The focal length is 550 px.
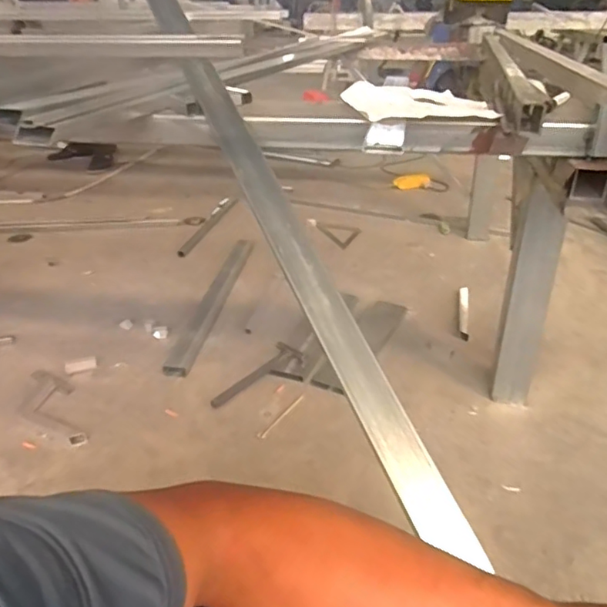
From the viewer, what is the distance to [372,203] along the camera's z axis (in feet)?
8.798

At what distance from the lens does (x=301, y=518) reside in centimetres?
34.8

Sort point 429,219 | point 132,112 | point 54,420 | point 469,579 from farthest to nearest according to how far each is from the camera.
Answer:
point 429,219, point 54,420, point 132,112, point 469,579

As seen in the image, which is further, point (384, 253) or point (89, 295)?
point (384, 253)

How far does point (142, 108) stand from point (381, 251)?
4.633 ft

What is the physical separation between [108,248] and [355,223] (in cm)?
105.5

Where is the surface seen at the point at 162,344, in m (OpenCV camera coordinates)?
(-0.396, 0.116, 1.540)

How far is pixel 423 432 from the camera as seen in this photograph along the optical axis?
1220mm

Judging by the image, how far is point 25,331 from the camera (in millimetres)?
1650

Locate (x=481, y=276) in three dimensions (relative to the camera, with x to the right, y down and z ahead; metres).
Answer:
(0.631, -0.094, 1.933)

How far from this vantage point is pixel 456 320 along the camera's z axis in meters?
1.647

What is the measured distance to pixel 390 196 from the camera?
2764 mm

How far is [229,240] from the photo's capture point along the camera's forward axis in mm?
2192

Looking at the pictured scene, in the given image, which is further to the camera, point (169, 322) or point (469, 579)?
point (169, 322)

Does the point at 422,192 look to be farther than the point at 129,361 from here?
Yes

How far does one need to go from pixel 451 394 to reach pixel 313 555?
3.494 feet

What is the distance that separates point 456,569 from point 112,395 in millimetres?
1160

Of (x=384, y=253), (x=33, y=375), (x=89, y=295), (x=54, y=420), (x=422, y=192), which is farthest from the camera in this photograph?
(x=422, y=192)

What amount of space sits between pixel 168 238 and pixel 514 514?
5.620 feet

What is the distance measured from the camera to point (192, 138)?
36.26 inches

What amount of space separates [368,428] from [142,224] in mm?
2099

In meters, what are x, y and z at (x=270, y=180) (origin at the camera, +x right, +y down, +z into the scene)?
(-0.046, -0.174, 0.772)

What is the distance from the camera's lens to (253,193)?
76.0cm
